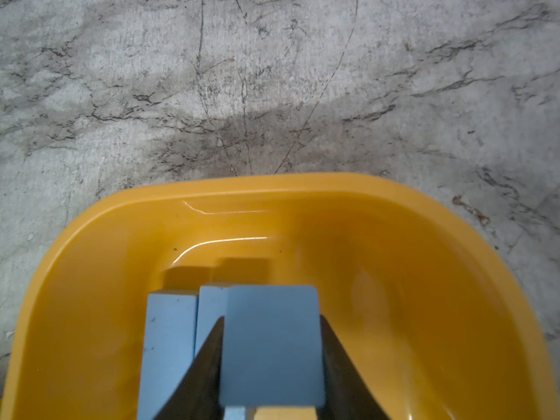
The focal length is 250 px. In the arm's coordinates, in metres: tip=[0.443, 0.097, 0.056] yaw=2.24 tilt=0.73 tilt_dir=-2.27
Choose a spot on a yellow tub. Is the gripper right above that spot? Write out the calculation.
Yellow tub: at (252, 185)
Spot straight below the gripper: (272, 332)
Gap right in the picture ≈ -0.002 m
Gap up in the picture ≈ 0.047 m
Picture right, in the arm's axes = (cos(yaw), sin(yaw)) = (cos(2.24), sin(2.24)) = (-0.620, 0.784)
Picture up, in the arm's axes = (-sin(yaw), cos(yaw)) = (-0.784, -0.620)
Move = gap right × picture right + gap up × picture up = -0.002 × (-0.620, 0.784) + 0.047 × (-0.784, -0.620) = (-0.036, -0.031) m
Goal = tip + move = (0.443, 0.097) + (-0.036, -0.031) = (0.407, 0.066) m
Distance to move = √((-0.036)² + (-0.031)²) = 0.048 m
Lined up (within 0.02 m)? 0.048 ≥ 0.02, so no
